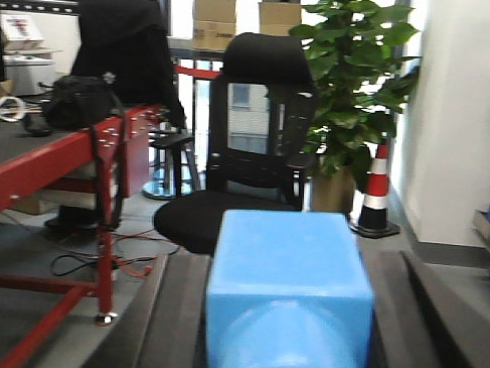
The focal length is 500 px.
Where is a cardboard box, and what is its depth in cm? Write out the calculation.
Pixel: (214, 13)
Edge pixels: (194, 22), (235, 24)
Apparent size = √((235 - 194)² + (24 - 22)²) = 41 px
Real size ≈ 23.2 cm
Distance from the camera = focal length × real size / apparent size = 500 × 23.2 / 41 = 282.9 cm
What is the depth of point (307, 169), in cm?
189.5
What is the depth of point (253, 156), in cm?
214.8
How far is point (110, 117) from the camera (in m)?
1.822
